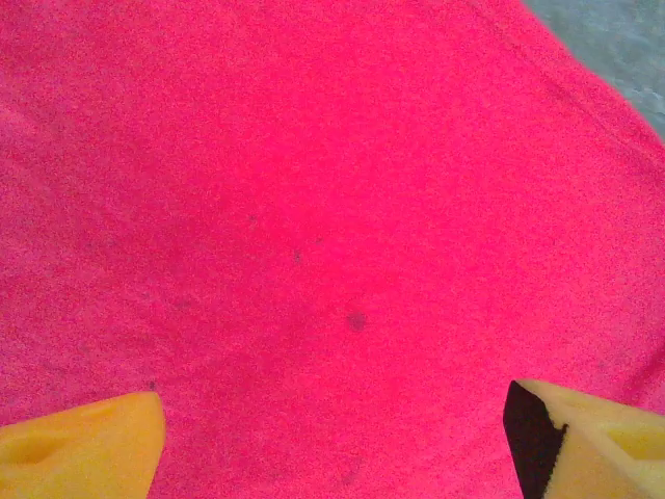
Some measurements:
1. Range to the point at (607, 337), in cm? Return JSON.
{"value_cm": 27.5}
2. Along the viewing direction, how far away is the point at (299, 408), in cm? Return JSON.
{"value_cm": 18.7}
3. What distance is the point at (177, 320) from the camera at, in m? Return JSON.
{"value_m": 0.160}
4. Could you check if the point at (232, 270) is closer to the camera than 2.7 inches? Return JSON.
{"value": false}
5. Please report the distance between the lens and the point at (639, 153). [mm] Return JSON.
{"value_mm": 260}
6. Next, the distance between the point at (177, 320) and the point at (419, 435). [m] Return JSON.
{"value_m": 0.141}
